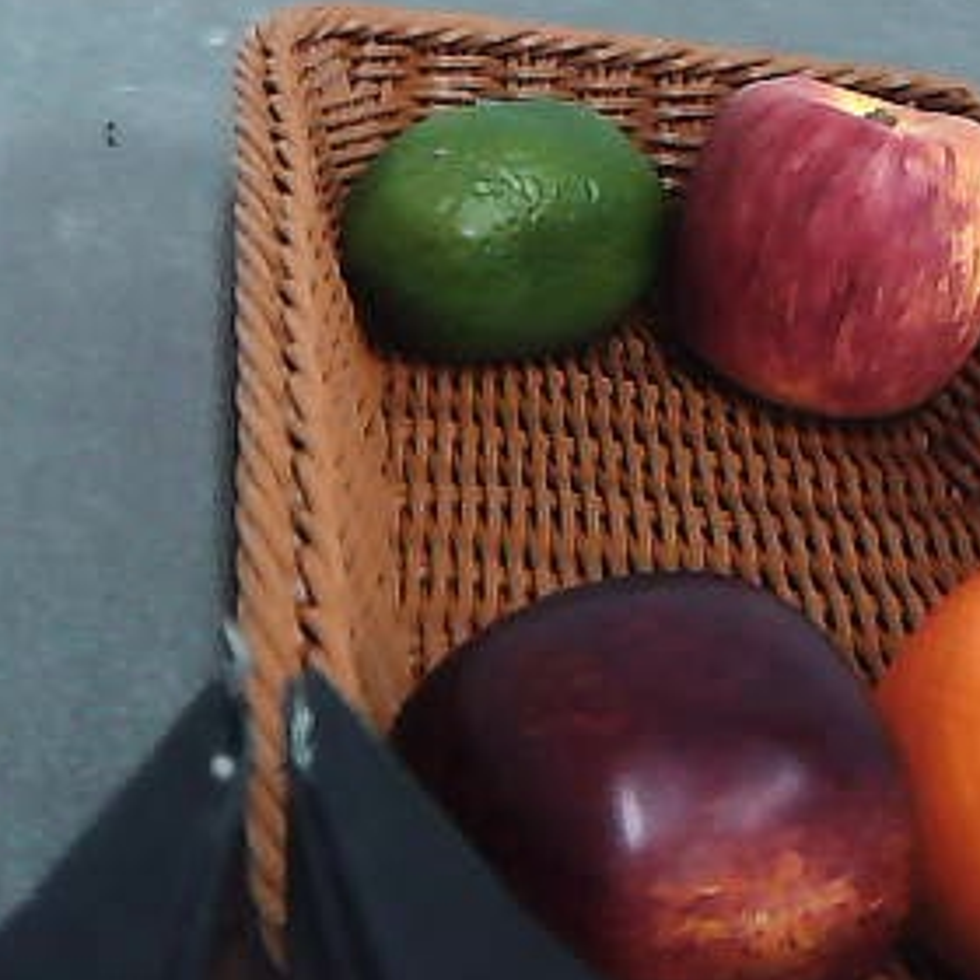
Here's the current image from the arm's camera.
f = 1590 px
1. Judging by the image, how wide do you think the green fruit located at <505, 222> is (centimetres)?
7.2 cm
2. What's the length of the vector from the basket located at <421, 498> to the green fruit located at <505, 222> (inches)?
2.4 in
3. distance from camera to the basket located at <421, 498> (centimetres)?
32.0 cm
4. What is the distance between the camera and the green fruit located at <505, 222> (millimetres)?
334 mm
